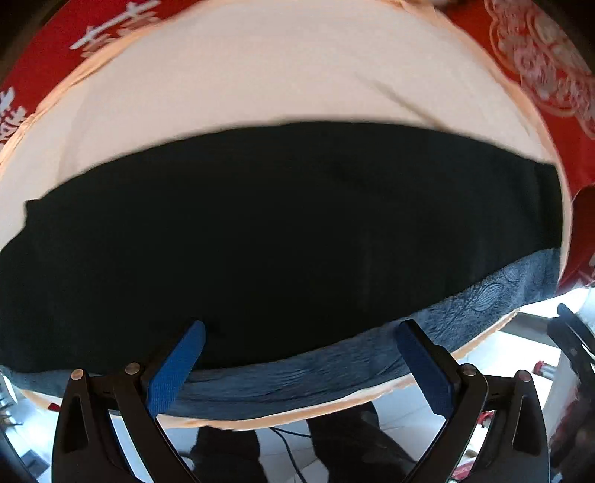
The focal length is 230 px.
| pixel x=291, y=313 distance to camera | 126mm. |
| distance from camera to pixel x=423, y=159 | 146mm. |
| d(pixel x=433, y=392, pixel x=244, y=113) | 207mm. |
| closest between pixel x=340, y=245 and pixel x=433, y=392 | Pixel x=433, y=392. |
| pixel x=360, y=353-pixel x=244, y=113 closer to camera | Pixel x=360, y=353. |
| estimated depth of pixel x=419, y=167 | 145mm. |
